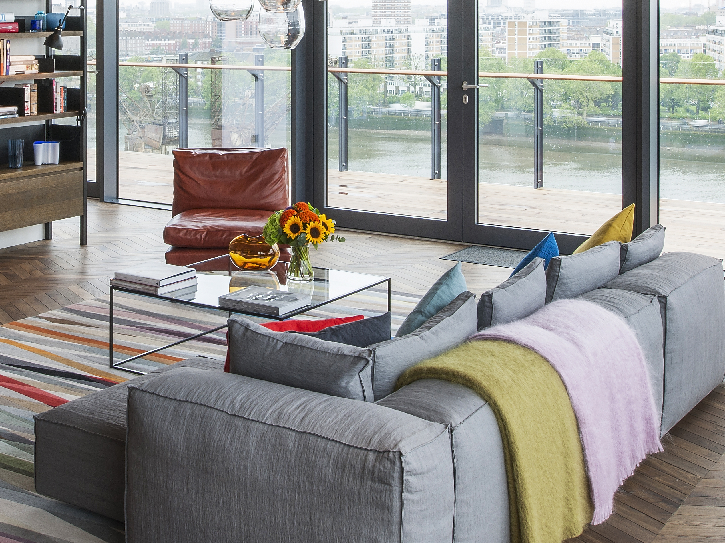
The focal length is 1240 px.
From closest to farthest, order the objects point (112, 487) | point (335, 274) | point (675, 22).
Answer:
1. point (112, 487)
2. point (335, 274)
3. point (675, 22)

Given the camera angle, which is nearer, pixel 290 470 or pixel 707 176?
pixel 290 470

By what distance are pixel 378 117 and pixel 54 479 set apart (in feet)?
17.1

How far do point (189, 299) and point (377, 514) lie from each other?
7.84ft

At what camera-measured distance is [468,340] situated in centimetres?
356

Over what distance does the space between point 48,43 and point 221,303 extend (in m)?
3.40

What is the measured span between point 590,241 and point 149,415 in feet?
7.95

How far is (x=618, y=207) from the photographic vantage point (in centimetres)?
766

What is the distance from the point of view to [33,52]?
309 inches

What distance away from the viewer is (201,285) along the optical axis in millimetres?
5292

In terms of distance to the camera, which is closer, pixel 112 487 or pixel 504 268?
pixel 112 487

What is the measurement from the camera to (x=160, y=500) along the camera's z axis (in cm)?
311

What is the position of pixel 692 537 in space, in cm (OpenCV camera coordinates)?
(94, 76, 379)

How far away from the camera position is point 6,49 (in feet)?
24.1

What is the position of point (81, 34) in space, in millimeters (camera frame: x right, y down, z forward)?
(-1820, -1543, 7845)

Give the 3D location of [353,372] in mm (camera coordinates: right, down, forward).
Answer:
(-28, 250, 3137)

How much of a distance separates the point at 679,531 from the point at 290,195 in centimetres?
462

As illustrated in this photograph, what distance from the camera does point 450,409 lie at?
304 cm

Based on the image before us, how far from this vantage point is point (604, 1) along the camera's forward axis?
7.54 m

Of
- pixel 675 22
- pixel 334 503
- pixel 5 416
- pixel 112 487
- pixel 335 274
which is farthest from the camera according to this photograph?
pixel 675 22

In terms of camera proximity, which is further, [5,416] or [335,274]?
[335,274]

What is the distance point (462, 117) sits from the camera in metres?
8.12

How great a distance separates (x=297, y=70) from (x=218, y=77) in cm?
70
